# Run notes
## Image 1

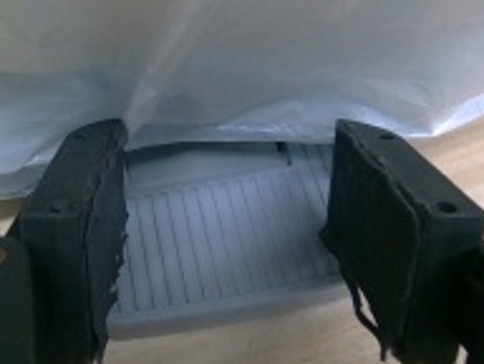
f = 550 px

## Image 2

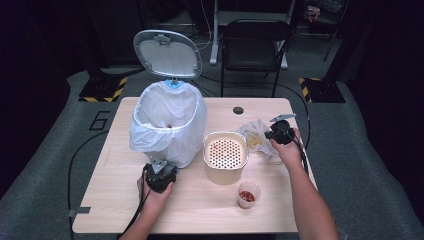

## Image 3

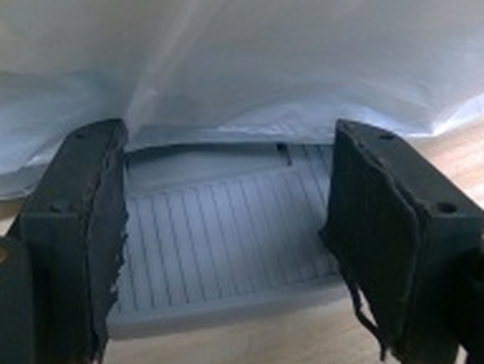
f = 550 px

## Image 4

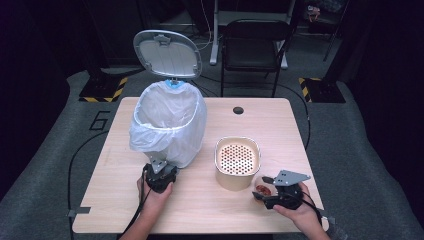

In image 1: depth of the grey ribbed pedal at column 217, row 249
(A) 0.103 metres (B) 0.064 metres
A

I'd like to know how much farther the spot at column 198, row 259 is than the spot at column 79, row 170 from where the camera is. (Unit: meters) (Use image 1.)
0.021 metres

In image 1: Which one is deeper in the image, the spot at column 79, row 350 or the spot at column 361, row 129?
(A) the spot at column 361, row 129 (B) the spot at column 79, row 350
A

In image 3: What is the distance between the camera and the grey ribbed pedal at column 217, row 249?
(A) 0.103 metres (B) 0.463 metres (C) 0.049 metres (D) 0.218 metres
A

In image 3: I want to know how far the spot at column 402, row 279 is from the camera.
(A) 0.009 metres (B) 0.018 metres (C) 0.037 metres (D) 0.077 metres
D

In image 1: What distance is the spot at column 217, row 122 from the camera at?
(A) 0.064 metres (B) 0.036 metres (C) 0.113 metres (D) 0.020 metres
C

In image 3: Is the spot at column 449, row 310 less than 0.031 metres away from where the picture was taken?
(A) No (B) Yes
A

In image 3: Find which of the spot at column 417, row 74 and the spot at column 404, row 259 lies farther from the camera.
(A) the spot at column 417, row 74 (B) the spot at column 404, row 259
A

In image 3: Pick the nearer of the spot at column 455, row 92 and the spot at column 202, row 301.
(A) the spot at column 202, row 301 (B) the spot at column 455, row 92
A

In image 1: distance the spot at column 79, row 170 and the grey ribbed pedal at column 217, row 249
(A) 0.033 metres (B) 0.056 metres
A

